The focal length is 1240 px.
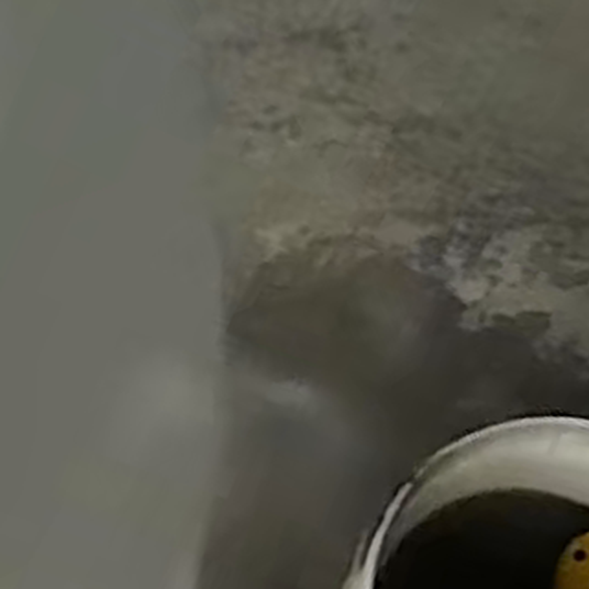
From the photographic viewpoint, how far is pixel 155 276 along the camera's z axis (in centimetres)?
60.6

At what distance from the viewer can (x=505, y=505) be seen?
101.2 cm

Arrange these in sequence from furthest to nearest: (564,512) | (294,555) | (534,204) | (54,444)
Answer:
(534,204)
(294,555)
(564,512)
(54,444)

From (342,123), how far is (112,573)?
92.7 centimetres

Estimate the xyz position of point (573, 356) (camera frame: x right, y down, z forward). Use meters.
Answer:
(0.297, 0.068, 1.331)

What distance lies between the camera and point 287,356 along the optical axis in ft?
4.56

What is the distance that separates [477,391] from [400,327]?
11.1 cm

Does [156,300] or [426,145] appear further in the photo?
[426,145]

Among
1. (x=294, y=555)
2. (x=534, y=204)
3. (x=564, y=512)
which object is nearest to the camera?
(x=564, y=512)

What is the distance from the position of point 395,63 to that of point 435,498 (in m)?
0.64

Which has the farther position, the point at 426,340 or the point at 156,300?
the point at 426,340

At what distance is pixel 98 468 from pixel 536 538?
53.3 centimetres

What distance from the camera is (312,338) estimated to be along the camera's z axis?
1368 millimetres

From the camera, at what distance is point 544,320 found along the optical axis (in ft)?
4.38

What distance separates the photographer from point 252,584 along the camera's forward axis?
118.8 centimetres

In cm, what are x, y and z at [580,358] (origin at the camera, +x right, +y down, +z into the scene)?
(30.4, 7.0, 132.9)

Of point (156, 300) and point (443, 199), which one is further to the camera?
point (443, 199)

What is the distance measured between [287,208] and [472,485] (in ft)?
1.75

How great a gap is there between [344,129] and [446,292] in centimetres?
23.4

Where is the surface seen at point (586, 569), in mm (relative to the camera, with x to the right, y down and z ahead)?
(244, 231, 1031)

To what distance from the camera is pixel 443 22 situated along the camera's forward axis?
147.6 cm

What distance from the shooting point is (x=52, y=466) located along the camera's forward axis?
592mm

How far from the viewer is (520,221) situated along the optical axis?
4.509ft
